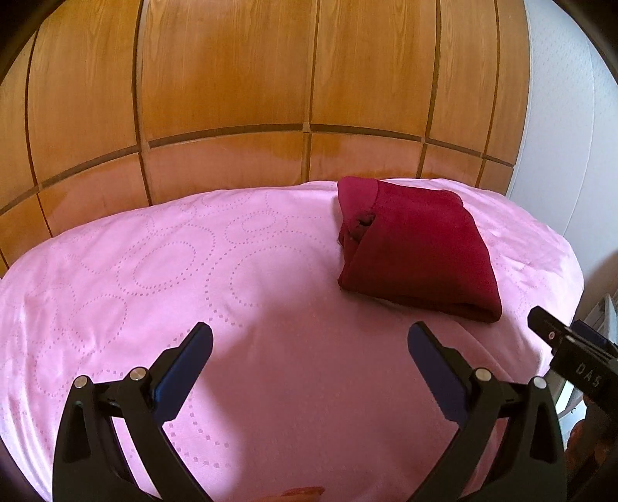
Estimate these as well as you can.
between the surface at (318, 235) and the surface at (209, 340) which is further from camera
The surface at (318, 235)

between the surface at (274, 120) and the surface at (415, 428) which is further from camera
The surface at (274, 120)

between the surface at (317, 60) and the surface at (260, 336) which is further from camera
The surface at (317, 60)

